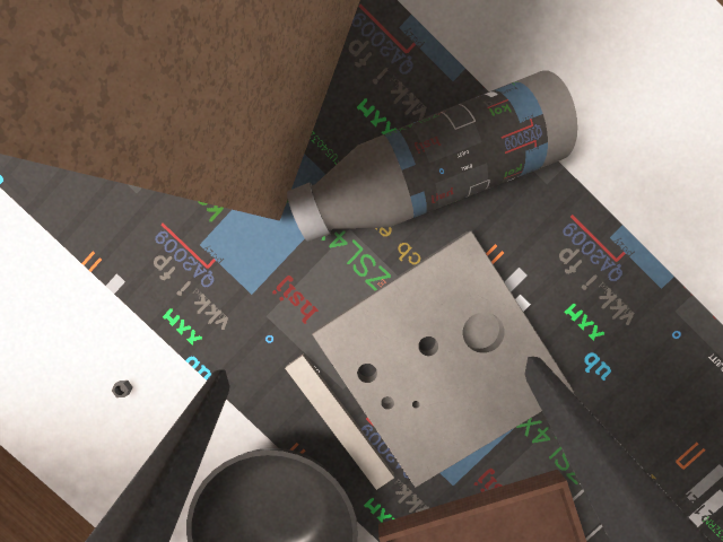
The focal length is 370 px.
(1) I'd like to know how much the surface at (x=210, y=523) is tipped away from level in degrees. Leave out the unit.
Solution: 57
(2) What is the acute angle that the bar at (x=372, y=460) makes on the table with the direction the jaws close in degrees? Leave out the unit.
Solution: 57
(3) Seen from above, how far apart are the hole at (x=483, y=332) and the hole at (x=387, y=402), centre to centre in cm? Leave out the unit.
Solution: 7.1
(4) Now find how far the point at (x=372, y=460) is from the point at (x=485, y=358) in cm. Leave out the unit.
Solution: 9.5
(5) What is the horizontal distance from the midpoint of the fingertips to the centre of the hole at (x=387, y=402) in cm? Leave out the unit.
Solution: 6.2
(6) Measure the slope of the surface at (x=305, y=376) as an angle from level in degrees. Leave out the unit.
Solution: 0
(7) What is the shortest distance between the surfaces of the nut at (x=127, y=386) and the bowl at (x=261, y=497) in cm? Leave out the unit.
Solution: 7.7
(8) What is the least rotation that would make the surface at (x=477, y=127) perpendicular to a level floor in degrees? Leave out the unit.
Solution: 77
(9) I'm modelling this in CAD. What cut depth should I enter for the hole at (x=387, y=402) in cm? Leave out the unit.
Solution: 0.8
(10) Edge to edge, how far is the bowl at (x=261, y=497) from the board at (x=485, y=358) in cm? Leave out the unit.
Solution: 3.4
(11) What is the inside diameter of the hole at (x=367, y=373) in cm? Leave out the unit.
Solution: 1.2
